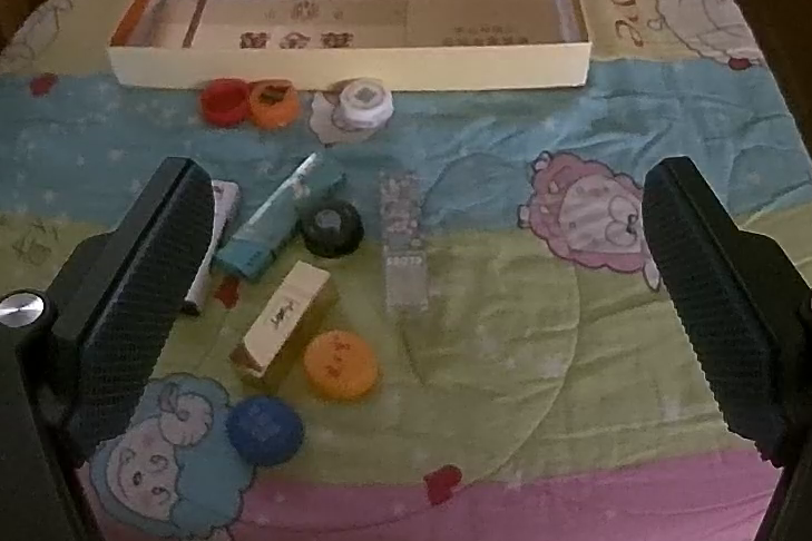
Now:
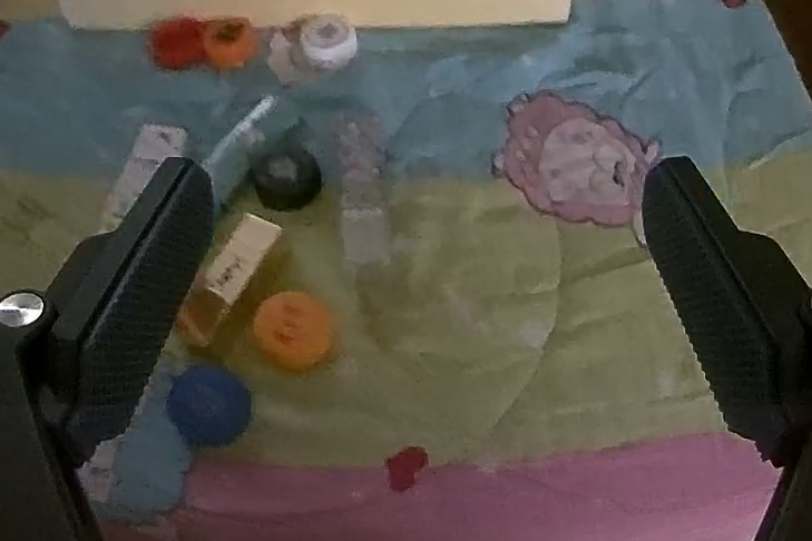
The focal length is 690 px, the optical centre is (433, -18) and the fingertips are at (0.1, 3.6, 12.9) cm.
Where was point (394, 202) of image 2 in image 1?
[431, 251]
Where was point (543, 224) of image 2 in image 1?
[563, 270]
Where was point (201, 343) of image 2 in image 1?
[254, 376]
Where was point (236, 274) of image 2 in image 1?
[289, 315]
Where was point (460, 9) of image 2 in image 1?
[487, 74]
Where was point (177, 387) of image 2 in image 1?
[236, 415]
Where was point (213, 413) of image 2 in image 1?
[269, 438]
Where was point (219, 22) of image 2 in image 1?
[264, 84]
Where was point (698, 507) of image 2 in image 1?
[702, 514]
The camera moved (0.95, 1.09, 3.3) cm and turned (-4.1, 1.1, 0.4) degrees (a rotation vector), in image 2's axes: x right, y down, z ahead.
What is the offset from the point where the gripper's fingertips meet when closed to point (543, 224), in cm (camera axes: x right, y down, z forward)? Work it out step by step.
Match in image 1: (563, 270)
Lens distortion: too large to triangulate
Depth ≈ 27.5 cm
Right of the camera ≈ 4.6 cm
Down from the camera ≈ 10.2 cm
Offset = (right, down, depth) - fingertips = (4.6, 10.2, 27.5) - (0.1, 3.6, 12.9) = (4.5, 6.6, 14.6) cm
Would closing now pinch that exact spot? no
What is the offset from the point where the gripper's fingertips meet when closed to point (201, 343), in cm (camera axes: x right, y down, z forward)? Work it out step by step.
Match in image 1: (254, 376)
Lens distortion: too large to triangulate
Depth ≈ 22.3 cm
Right of the camera ≈ -8.7 cm
Down from the camera ≈ 13.6 cm
Offset = (right, down, depth) - fingertips = (-8.7, 13.6, 22.3) - (0.1, 3.6, 12.9) = (-8.8, 10.0, 9.4) cm
Would closing now pinch that exact spot? no
